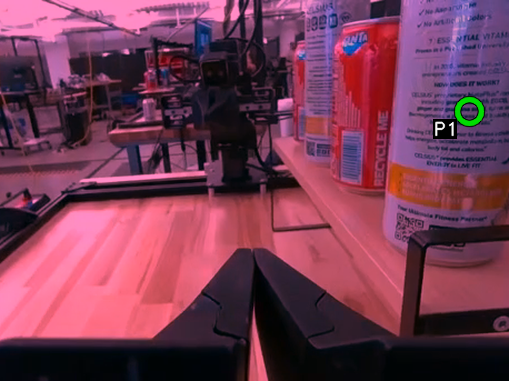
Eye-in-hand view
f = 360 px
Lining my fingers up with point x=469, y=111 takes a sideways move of 93 millimetres right.
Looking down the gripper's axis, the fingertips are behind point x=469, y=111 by 56 millimetres.
